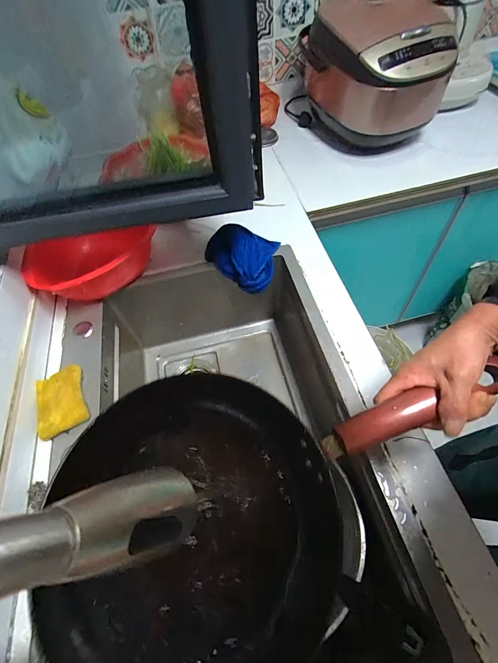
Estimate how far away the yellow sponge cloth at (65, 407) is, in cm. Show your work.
Edge pixels: (77, 365), (43, 441)
True size ≈ 12.7 cm
Size in pixels = √((77 - 43)² + (441 - 365)²) = 83 px
Focal length ≈ 330 px
Depth = focal length · true size / size in pixels = 330 · 12.7 / 83 = 50.5 cm
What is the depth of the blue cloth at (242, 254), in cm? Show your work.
Edge pixels: (206, 244), (273, 274)
True size ≈ 14.4 cm
Size in pixels = √((273 - 206)² + (274 - 244)²) = 73 px
Depth = focal length · true size / size in pixels = 330 · 14.4 / 73 = 65.1 cm
